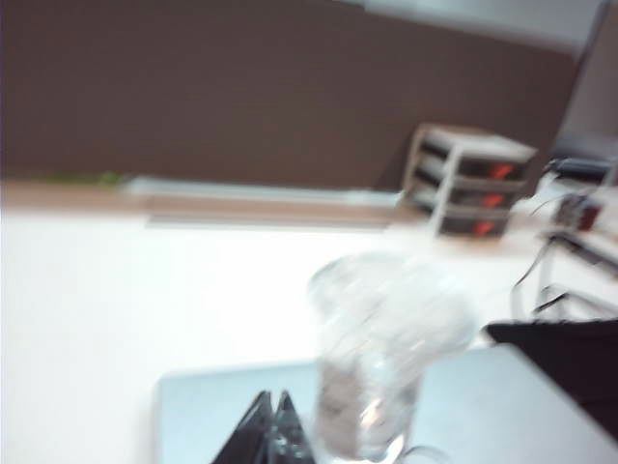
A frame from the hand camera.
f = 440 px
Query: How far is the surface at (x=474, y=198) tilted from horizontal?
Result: 87°
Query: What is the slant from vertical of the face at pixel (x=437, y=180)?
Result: 3°
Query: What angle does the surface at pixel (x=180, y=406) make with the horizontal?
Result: 3°
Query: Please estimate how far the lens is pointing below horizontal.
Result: 23°
